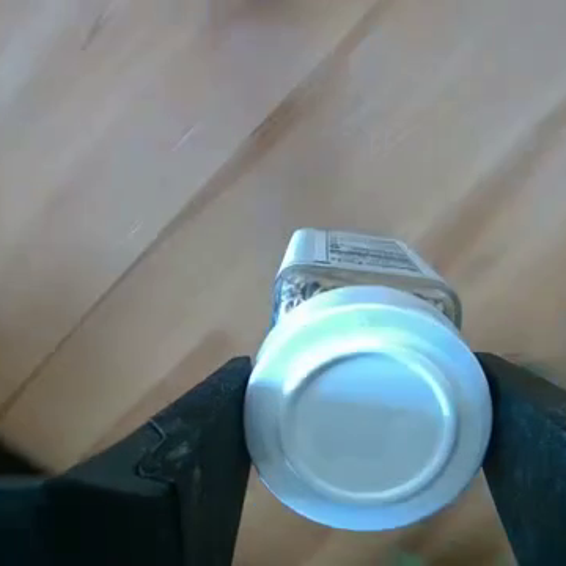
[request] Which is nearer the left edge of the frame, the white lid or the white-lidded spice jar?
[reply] the white lid
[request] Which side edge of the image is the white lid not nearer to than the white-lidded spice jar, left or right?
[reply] right
